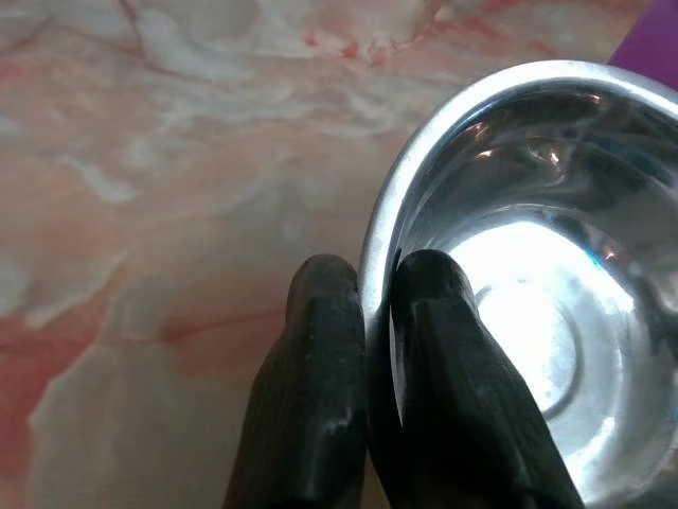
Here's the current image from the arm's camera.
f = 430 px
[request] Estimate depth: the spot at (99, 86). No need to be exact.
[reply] 181 millimeters
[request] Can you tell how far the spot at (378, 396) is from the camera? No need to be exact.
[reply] 74 millimeters
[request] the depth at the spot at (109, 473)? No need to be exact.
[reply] 107 millimeters
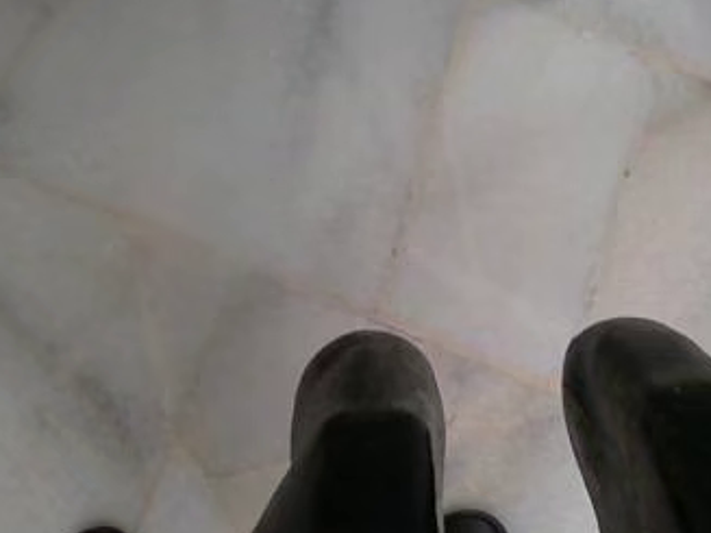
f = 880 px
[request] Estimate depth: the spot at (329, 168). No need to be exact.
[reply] 682 millimeters
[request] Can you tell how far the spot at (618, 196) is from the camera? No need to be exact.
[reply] 640 millimeters
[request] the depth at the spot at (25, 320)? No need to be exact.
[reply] 706 millimeters
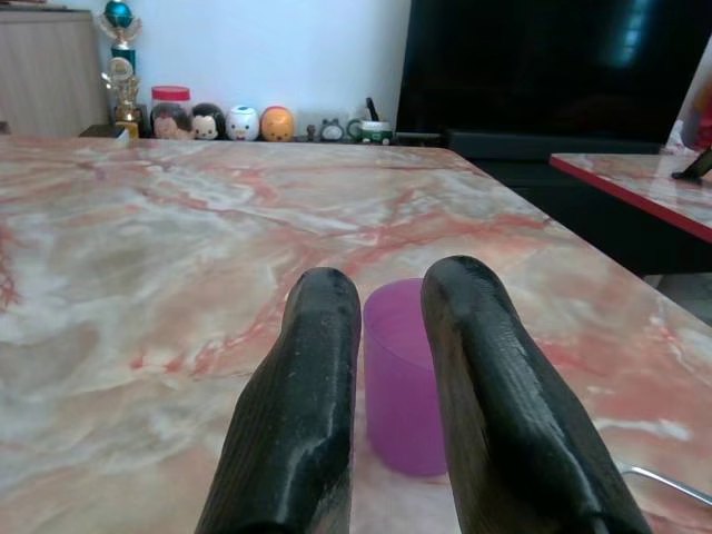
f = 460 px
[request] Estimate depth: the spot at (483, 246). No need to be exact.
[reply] 492 millimeters
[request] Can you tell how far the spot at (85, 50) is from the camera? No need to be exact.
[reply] 1141 millimeters
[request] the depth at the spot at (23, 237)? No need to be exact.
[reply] 425 millimeters
